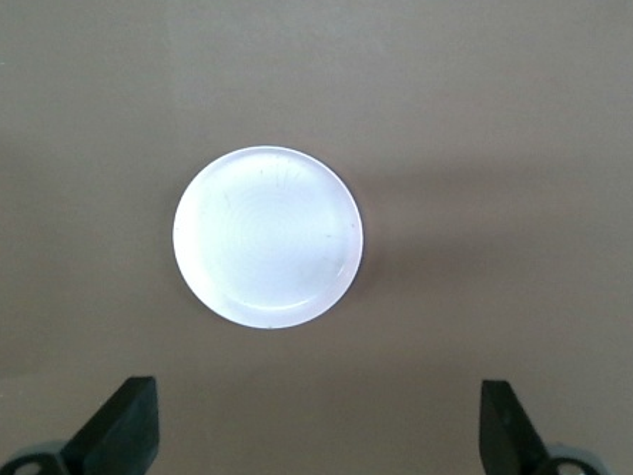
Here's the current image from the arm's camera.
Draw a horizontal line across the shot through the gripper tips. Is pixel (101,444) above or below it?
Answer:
below
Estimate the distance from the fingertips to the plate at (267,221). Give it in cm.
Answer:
about 39.9 cm
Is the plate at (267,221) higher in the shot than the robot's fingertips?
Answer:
yes
